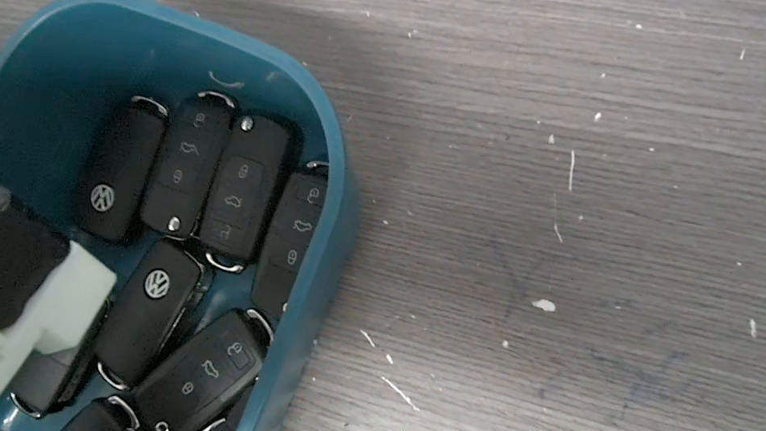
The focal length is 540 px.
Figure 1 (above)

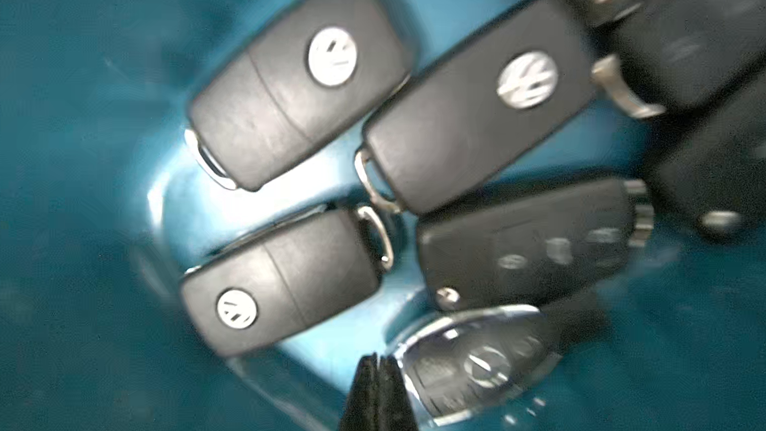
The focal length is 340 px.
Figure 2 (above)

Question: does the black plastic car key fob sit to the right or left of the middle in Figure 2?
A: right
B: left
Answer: A: right

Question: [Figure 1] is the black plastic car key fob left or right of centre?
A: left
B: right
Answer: A: left

